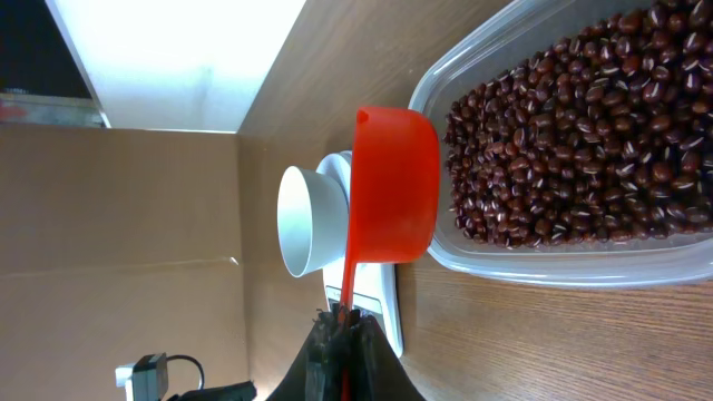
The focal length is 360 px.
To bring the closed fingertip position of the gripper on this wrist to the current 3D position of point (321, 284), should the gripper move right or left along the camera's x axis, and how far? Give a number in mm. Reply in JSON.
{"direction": "left", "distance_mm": 49}

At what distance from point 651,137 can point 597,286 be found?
0.064 m

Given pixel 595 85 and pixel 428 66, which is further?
pixel 428 66

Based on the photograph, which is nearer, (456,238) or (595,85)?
(595,85)

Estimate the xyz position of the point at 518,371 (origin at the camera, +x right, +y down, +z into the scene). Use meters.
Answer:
(0.111, 0.116, 0.242)

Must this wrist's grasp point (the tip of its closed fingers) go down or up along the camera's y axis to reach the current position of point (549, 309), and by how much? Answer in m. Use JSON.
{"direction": "down", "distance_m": 0.032}

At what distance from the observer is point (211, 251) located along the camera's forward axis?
1108 mm

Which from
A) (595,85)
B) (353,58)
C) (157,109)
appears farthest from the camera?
(157,109)

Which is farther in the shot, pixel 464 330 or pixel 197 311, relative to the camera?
pixel 197 311

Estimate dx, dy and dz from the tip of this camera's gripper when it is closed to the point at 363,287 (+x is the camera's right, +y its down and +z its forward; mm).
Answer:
(11, 59, 293)

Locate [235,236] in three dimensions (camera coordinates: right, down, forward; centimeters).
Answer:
(-37.3, 11.6, 114.4)

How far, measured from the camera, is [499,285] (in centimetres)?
25.4

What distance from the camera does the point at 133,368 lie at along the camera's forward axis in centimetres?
37.3

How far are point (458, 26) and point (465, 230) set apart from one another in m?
0.175

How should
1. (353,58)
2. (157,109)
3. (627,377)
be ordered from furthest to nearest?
(157,109) > (353,58) > (627,377)

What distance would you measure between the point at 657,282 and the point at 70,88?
1.308 m

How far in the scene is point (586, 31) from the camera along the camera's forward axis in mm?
154

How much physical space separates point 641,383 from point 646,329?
28mm

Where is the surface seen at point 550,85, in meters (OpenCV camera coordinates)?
(0.092, -0.054, 0.168)

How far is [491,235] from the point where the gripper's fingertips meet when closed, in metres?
0.126

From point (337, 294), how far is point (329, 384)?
0.403 metres

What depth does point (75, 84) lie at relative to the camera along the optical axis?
99.4 cm

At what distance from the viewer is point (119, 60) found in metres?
0.721

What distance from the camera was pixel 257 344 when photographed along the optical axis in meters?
0.975

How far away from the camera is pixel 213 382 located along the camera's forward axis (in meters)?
1.057

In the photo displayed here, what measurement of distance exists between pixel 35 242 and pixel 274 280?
2.227 feet

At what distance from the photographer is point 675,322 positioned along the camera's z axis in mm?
166
